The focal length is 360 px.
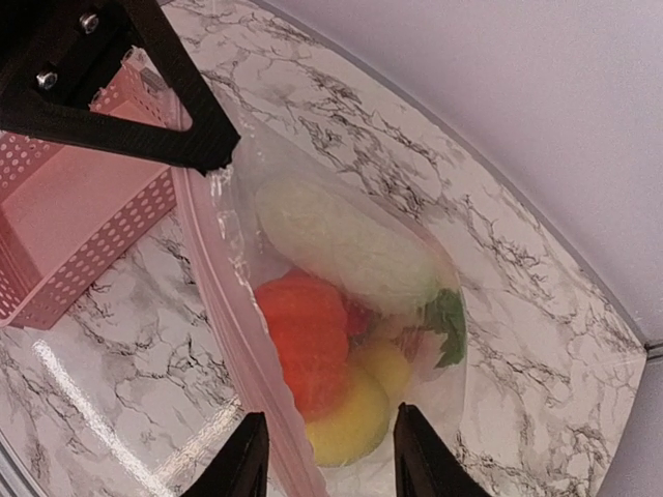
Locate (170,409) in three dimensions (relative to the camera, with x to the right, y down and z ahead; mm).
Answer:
(-150, 160, 302)

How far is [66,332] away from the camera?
0.997ft

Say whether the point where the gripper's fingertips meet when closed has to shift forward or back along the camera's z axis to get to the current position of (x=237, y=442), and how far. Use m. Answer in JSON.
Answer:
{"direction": "back", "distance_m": 0.020}

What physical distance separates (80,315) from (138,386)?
0.330ft

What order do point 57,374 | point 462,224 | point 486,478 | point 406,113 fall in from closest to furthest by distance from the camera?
point 57,374, point 486,478, point 462,224, point 406,113

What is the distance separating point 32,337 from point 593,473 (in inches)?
29.67

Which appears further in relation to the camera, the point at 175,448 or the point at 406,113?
the point at 406,113

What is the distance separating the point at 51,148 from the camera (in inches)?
14.18

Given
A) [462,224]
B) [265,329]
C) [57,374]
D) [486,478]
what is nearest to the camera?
[265,329]

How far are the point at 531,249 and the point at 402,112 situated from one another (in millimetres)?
282

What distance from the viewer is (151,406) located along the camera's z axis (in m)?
0.299

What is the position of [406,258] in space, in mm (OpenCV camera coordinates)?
(48, 7, 203)

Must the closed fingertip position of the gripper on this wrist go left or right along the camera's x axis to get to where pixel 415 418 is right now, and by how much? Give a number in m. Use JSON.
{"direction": "right", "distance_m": 0.023}

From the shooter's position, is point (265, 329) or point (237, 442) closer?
point (237, 442)

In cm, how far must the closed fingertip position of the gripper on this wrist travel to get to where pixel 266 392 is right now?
3.2

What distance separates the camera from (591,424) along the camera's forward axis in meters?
0.373

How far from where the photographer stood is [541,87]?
1.266 ft

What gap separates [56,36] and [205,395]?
0.322 meters

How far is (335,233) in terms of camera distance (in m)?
0.197

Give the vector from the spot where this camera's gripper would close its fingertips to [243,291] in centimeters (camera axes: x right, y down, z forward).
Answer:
(-2.8, -3.6, 1.9)

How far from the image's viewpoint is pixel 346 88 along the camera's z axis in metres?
0.508

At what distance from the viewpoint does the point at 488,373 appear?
37.8 cm

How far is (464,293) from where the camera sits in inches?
16.20

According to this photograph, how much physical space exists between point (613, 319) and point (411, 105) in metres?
0.493

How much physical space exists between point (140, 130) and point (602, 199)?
0.566m

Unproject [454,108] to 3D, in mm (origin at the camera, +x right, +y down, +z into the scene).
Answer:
(207, -218, 512)

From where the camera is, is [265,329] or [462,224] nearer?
[265,329]
